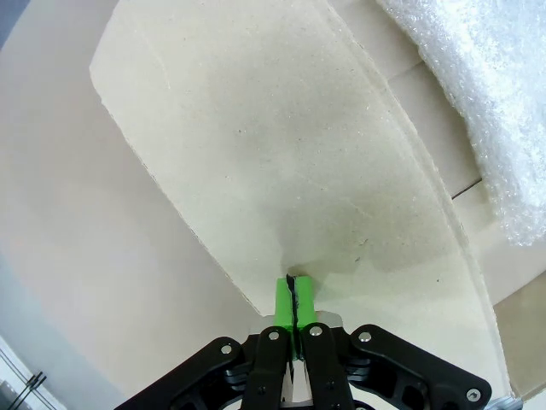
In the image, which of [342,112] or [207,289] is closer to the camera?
[342,112]

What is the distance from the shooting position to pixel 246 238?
0.15 metres

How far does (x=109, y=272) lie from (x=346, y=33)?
298 mm

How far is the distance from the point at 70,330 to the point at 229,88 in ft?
1.33

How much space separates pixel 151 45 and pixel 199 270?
0.624 feet

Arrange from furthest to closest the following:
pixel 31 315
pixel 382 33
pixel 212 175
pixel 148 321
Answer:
pixel 31 315 → pixel 148 321 → pixel 382 33 → pixel 212 175

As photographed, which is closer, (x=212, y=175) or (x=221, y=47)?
(x=221, y=47)

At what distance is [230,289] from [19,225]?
0.935 ft

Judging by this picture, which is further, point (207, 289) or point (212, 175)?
point (207, 289)

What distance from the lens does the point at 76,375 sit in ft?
6.48

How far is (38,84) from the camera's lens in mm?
224

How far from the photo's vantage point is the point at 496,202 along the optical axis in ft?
0.64

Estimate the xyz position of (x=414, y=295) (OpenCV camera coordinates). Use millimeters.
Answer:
(67, 41, 130)

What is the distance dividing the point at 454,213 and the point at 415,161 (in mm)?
28

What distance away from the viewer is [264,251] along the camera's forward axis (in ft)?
0.48

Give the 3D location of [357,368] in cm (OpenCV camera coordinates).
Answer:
(2.9, 5.5, 9.3)

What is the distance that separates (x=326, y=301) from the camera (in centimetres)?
14.8

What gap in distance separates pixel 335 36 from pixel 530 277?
273mm

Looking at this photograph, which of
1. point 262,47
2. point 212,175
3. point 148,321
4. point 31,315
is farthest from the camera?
point 31,315

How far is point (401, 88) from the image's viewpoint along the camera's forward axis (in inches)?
7.21

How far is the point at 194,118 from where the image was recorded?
0.13 meters

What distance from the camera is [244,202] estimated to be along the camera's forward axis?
0.14 meters

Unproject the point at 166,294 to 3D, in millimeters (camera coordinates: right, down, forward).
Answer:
(-100, 82, 278)
